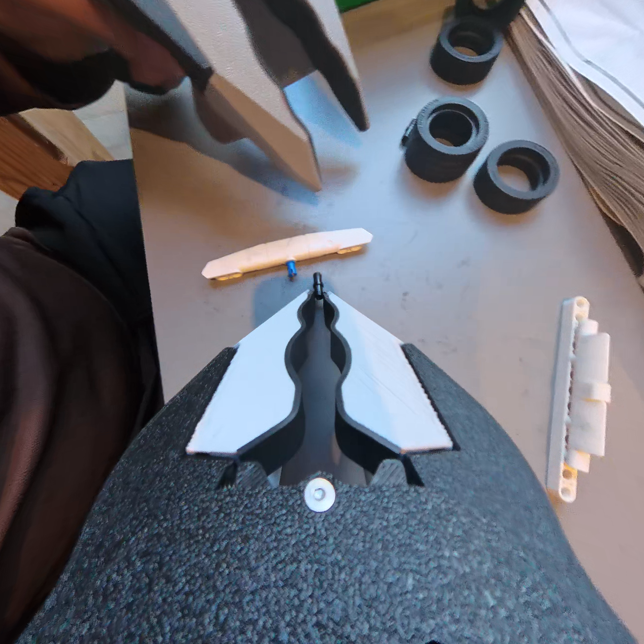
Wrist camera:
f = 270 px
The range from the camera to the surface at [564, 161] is 175 mm.
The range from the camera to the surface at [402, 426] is 69 mm.
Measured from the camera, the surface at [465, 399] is 76 mm away.
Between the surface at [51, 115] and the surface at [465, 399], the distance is 950 mm.
